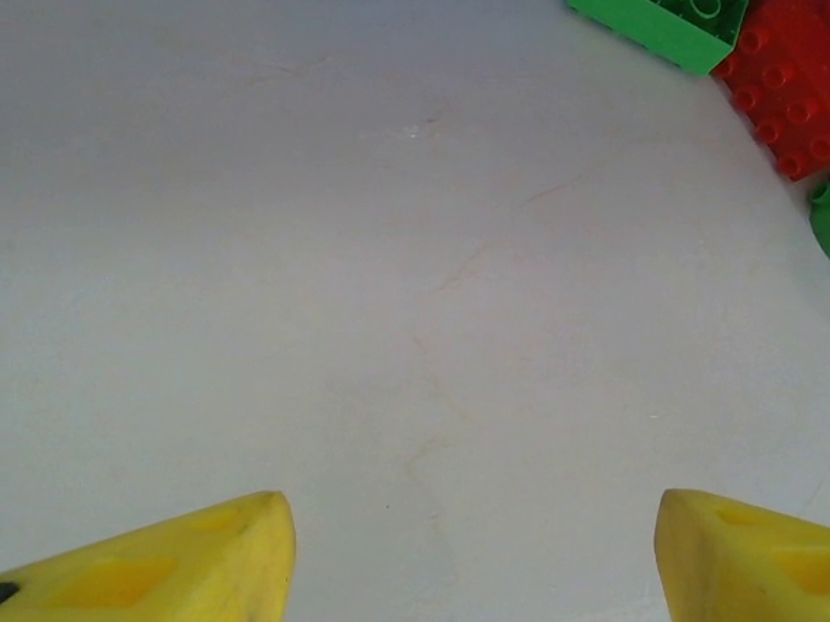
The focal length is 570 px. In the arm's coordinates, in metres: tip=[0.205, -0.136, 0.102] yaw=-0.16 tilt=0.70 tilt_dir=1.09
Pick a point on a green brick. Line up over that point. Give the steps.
Green brick: pixel (659, 3)
Spot straight below the gripper: (401, 477)
Gap right in the picture: about 0.093 m
Gap up in the picture: about 0.170 m
Picture right, in the arm's axes = (cos(yaw), sin(yaw)) = (cos(-0.16), sin(-0.16)) = (0.987, -0.159)
Picture up, in the arm's axes = (-sin(yaw), cos(yaw)) = (0.159, 0.987)
Move = gap right * picture right + gap up * picture up = 0.093 * (0.987, -0.159) + 0.170 * (0.159, 0.987) = (0.119, 0.153) m
New position = tip + move = (0.205, -0.136) + (0.119, 0.153) = (0.324, 0.017) m
Length of the move = sqrt(0.119^2 + 0.153^2) = 0.194 m
Already lined up (within 0.02 m)? 0.194 >= 0.02, so no
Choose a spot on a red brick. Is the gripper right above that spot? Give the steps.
Red brick: pixel (798, 71)
Spot straight below the gripper: (401, 477)
Gap right in the picture: about 0.139 m
Gap up in the picture: about 0.140 m
Picture right, in the arm's axes = (cos(yaw), sin(yaw)) = (cos(-0.16), sin(-0.16)) = (0.987, -0.159)
Picture up, in the arm's axes = (-sin(yaw), cos(yaw)) = (0.159, 0.987)
Move = gap right * picture right + gap up * picture up = 0.139 * (0.987, -0.159) + 0.140 * (0.159, 0.987) = (0.159, 0.116) m
New position = tip + move = (0.205, -0.136) + (0.159, 0.116) = (0.364, -0.020) m
Length of the move = sqrt(0.159^2 + 0.116^2) = 0.197 m
Lined up (within 0.02 m)? 0.197 >= 0.02, so no
